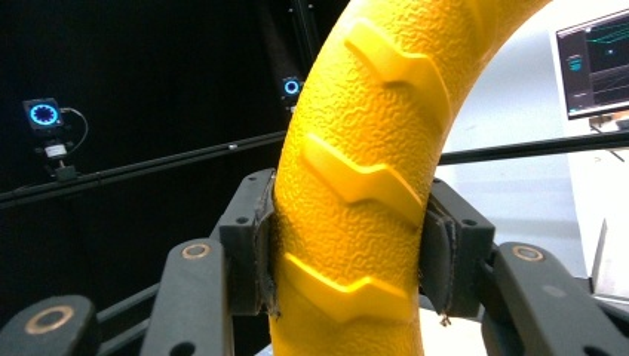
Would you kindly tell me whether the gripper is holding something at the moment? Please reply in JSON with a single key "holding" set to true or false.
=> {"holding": true}
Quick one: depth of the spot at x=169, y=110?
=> about 1140 millimeters
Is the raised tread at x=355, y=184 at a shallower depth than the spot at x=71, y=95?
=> yes
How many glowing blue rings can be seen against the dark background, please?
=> There are two glowing blue rings.
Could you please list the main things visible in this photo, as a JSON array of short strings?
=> ["yellow curved textured object", "gripper fingers", "cameras with glowing blue rings", "monitor", "horizontal rail", "black backdrop"]
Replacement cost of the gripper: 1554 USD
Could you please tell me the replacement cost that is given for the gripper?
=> The replacement cost given for the gripper is 1554 USD.
